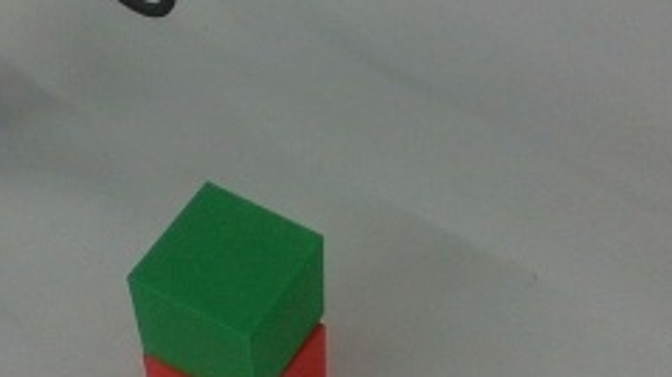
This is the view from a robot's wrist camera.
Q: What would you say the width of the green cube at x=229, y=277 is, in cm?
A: roughly 6.7cm
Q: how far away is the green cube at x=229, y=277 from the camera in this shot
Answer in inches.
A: Roughly 17.0in from the viewpoint.
